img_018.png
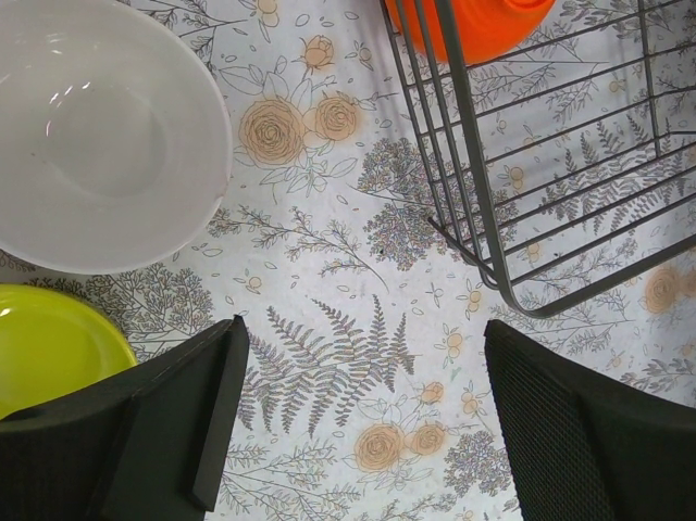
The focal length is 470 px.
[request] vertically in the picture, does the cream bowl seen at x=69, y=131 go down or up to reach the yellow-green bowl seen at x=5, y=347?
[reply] Down.
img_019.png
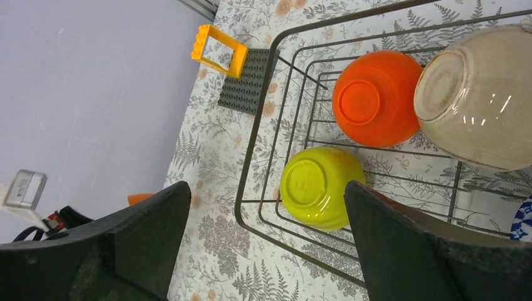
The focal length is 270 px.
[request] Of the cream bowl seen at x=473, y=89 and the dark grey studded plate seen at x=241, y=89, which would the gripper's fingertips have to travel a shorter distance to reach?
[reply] The cream bowl.
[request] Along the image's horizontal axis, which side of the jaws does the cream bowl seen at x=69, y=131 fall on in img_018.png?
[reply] Left.
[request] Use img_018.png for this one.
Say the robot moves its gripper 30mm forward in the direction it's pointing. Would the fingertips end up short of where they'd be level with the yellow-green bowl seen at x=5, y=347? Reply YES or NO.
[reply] YES.
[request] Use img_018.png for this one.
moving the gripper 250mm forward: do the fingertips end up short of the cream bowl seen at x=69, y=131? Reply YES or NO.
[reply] NO.
